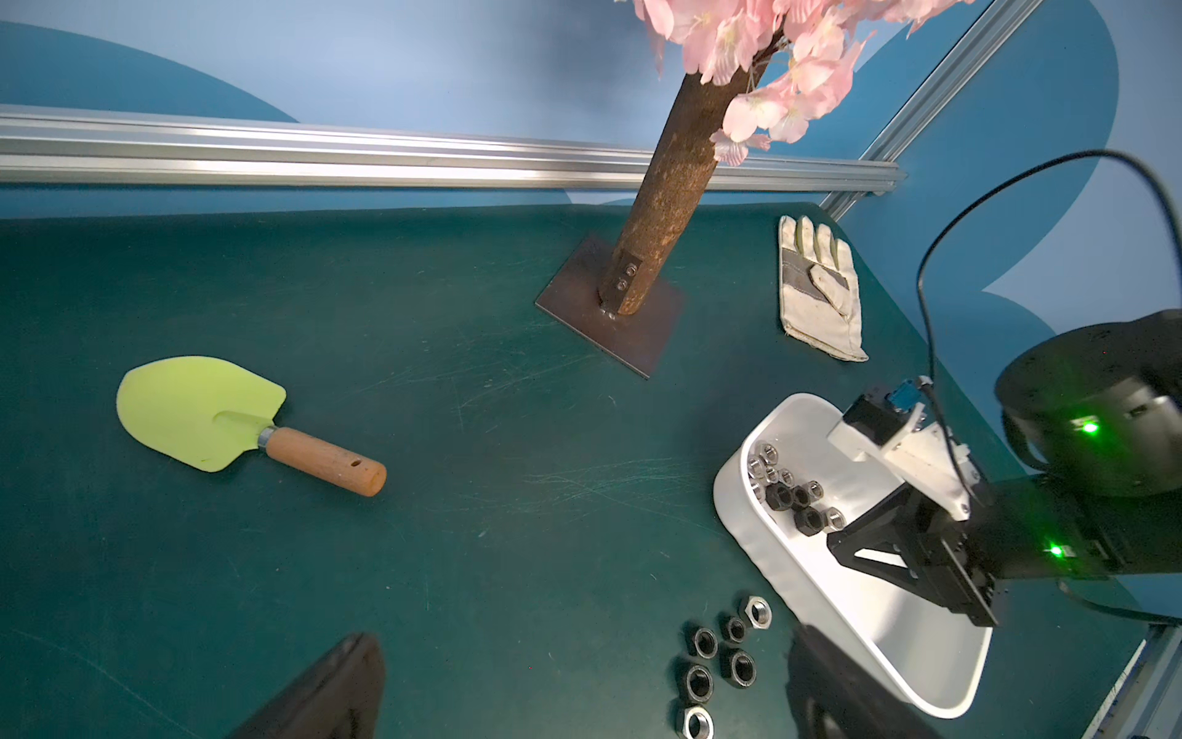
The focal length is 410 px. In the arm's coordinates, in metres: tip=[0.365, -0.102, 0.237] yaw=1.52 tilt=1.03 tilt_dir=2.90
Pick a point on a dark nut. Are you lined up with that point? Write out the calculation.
Dark nut: pixel (736, 666)
Going straight down, the gripper lands at: (482, 651)
Offset right in the image ≈ 0.198 m
Offset up in the image ≈ -0.008 m
Image right, in the arm's axes = (cos(yaw), sin(yaw)) = (cos(1.52), sin(1.52)) = (0.051, 0.999)
Image up, in the arm's axes = (-sin(yaw), cos(yaw)) = (-0.999, 0.051)
Move = offset right * image right + offset up * image up = 0.198 * (0.051, 0.999) + (-0.008) * (-0.999, 0.051) = (0.018, 0.197) m
Target = tip + move = (0.365, -0.102) + (0.018, 0.197) = (0.383, 0.095) m
Distance to move = sqrt(0.018^2 + 0.197^2) = 0.198 m
Lined up (within 0.02 m)? 0.198 >= 0.02, so no
